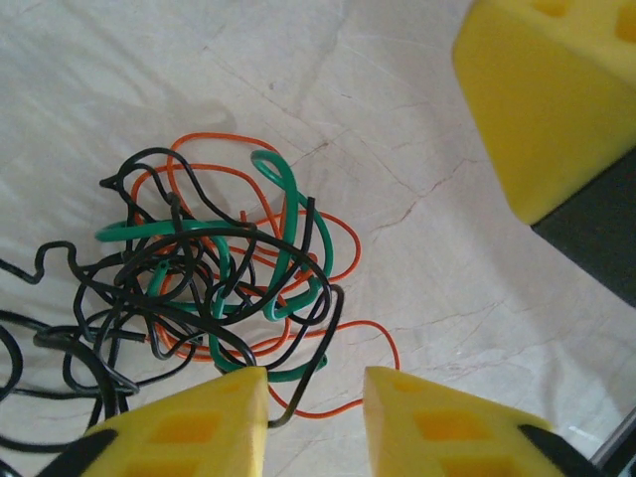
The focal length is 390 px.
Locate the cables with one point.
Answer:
(219, 268)

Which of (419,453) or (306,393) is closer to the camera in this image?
(419,453)

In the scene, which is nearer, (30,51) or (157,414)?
(157,414)

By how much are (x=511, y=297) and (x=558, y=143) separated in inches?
7.50

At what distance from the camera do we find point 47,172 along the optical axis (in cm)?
11.9

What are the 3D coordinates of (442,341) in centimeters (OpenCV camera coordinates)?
(6.8, 5.3, 20.4)

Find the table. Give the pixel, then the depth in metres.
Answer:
(448, 298), 0.204 metres

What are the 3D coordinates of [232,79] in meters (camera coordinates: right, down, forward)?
(-0.030, -0.059, 0.143)

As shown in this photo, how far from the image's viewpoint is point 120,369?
0.438 feet

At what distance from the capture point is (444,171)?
0.640ft

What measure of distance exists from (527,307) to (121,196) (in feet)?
0.748

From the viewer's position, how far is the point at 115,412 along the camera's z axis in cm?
11.8

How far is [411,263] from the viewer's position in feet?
0.624

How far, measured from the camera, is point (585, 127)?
56 millimetres

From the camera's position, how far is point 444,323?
20.4cm

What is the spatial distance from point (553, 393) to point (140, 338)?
0.258 meters

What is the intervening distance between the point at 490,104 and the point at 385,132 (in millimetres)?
107

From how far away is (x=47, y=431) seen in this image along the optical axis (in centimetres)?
12.5

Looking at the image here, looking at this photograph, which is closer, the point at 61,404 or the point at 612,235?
the point at 612,235
